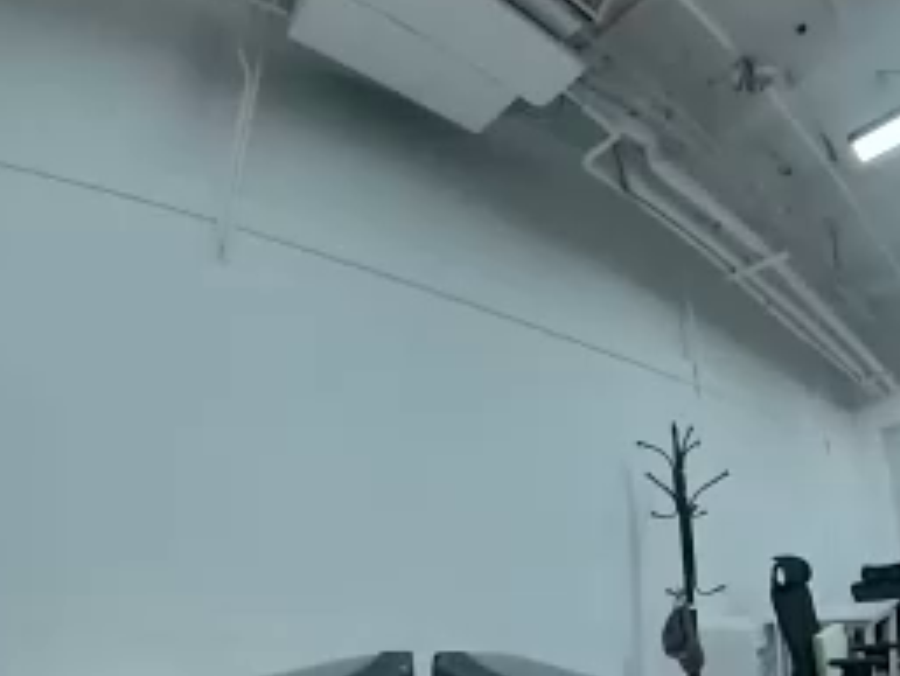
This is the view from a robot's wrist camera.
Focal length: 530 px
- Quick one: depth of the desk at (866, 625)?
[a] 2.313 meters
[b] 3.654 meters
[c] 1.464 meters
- a
